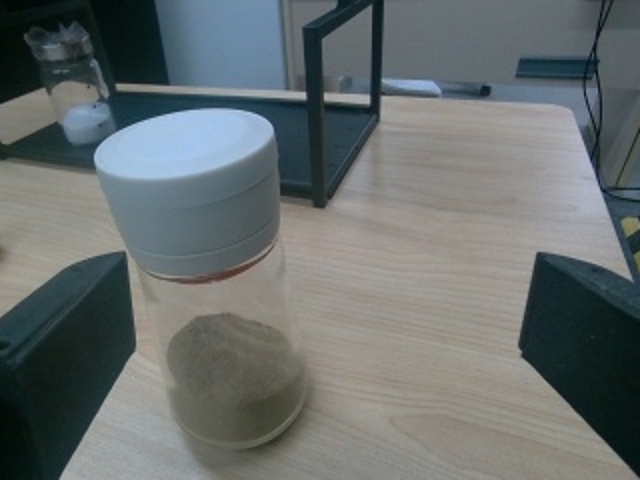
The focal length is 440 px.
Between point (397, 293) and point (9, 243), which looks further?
point (9, 243)

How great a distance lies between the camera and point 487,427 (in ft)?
0.646

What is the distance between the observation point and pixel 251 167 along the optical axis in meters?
0.118

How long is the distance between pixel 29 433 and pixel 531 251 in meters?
0.302

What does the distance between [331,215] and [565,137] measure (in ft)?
0.887

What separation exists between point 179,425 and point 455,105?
0.479 meters

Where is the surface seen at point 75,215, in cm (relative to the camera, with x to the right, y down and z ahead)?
(-21.8, -2.2, 37.0)

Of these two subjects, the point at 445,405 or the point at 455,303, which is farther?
the point at 455,303

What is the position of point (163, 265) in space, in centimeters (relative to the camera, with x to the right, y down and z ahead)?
(-4.7, 0.7, 12.7)

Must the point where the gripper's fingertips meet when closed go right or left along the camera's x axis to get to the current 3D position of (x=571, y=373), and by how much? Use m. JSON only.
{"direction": "right", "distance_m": 0.047}

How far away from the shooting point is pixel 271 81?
1.834 metres

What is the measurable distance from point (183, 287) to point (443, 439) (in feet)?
0.437

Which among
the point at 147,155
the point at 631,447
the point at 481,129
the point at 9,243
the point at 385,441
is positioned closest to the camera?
the point at 631,447

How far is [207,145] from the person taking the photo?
123 millimetres

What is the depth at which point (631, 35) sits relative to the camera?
126.8cm

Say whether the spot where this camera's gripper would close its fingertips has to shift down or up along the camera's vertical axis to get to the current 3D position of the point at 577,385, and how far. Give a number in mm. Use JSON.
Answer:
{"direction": "down", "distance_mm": 20}

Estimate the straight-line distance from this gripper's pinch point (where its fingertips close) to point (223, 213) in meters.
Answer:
0.031

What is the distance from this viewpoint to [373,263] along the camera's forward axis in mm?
294

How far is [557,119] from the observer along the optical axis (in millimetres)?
490

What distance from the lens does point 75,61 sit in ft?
1.422

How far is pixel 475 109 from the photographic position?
0.520 m

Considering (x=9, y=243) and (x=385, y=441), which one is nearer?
(x=385, y=441)

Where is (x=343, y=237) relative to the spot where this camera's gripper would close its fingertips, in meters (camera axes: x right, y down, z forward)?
(0.016, -0.009, 0.207)

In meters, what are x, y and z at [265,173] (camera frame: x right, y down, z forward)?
(-0.016, -0.019, 0.124)

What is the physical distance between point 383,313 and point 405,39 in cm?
143.8

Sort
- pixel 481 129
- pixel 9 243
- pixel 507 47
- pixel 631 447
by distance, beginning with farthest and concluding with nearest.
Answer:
pixel 507 47, pixel 481 129, pixel 9 243, pixel 631 447

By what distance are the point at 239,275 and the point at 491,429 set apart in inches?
5.41
